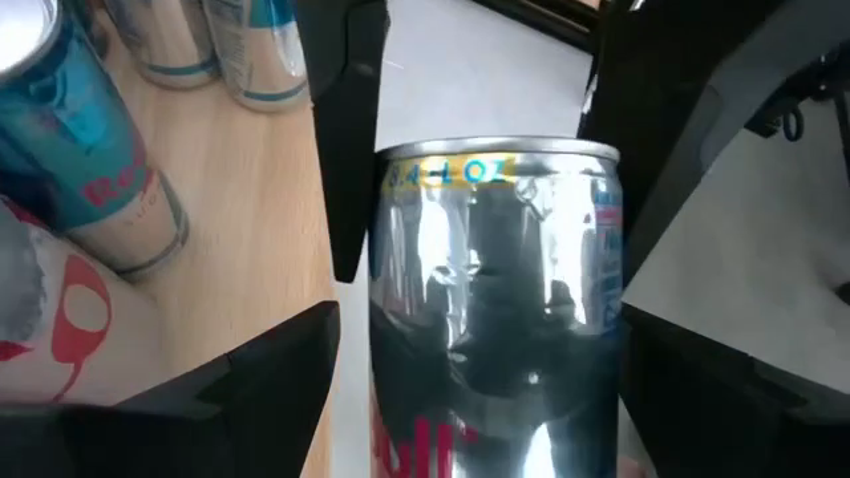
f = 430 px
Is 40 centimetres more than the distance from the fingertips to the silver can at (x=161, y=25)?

Yep

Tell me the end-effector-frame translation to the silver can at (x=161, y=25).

Left by 14.8 centimetres; up by 8.6 centimetres; forward by 14.6 centimetres

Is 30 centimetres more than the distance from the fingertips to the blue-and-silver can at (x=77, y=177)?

Yep

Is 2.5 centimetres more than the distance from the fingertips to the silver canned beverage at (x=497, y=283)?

Nope

